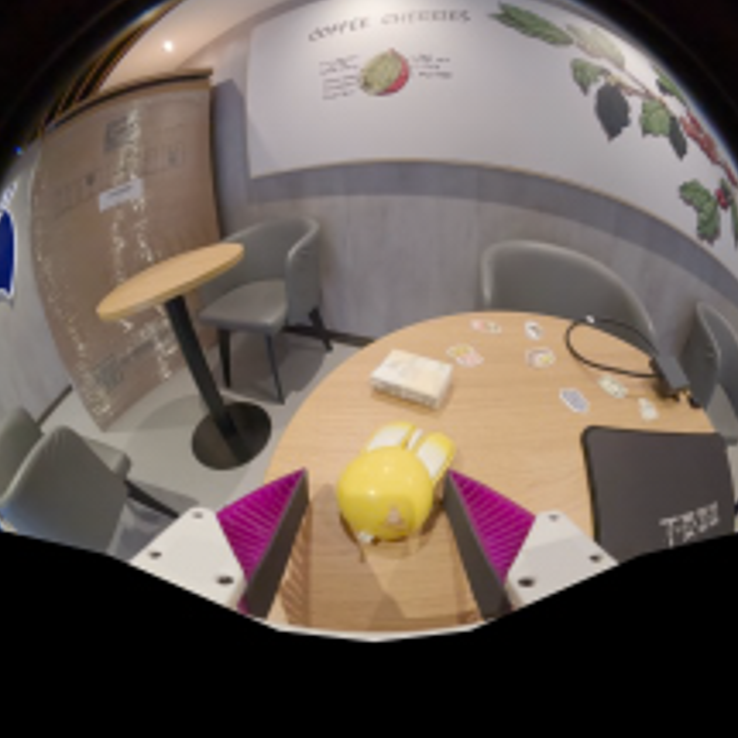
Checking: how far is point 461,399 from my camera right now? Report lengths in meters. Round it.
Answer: ~0.27 m
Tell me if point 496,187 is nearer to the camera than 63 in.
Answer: yes
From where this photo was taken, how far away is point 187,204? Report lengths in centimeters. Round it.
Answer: ~133 cm
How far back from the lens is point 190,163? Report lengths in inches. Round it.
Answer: ~47 in
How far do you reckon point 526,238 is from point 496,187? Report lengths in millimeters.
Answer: ~252 mm
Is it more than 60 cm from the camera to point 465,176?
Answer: yes
